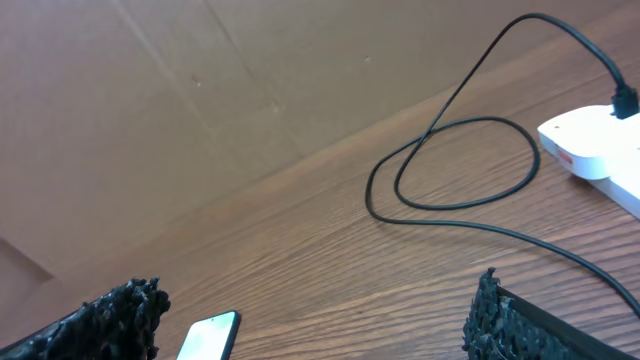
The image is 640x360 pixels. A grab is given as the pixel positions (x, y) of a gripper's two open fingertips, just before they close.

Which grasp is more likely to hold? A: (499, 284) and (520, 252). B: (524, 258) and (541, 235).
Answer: B

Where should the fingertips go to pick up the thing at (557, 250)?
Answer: [[525, 259], [543, 235]]

